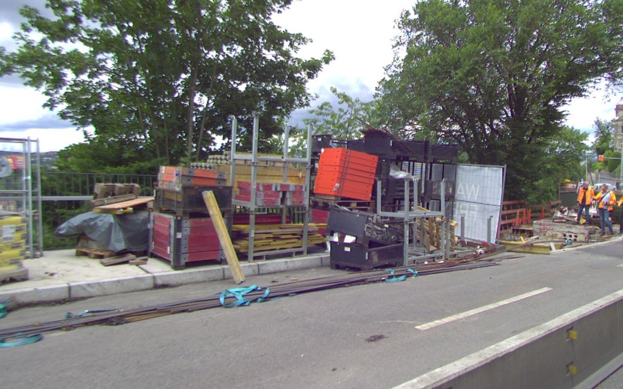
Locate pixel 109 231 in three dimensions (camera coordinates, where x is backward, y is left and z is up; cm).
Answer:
(-723, 312, -55)

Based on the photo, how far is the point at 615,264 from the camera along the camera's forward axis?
314 inches

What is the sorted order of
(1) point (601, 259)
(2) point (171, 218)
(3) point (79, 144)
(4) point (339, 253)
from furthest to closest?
(3) point (79, 144), (1) point (601, 259), (4) point (339, 253), (2) point (171, 218)

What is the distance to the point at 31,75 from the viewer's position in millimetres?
11244

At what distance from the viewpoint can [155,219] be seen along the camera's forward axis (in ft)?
24.8

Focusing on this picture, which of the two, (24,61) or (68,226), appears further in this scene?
(24,61)

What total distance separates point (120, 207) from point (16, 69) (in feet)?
19.7

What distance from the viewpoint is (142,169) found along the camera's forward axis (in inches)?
389

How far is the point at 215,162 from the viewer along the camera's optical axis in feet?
27.3

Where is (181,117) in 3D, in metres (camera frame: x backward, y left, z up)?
(-12.04, 3.41, 1.96)

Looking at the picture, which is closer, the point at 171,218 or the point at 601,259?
the point at 171,218

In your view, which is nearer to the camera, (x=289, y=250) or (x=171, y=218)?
(x=171, y=218)

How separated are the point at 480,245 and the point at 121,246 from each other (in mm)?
6901

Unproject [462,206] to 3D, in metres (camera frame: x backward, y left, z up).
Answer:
(-11.11, -3.85, -0.29)

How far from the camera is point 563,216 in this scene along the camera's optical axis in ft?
57.2

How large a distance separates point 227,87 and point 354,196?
14.1 ft

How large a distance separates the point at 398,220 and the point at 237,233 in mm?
3777

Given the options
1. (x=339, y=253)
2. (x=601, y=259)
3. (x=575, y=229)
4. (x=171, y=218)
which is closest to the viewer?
(x=171, y=218)

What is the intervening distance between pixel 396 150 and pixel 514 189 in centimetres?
1431

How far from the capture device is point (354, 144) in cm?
1081

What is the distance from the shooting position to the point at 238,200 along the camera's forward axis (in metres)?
7.94

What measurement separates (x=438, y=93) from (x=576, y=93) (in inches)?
338

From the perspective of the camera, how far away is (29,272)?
6.51 m
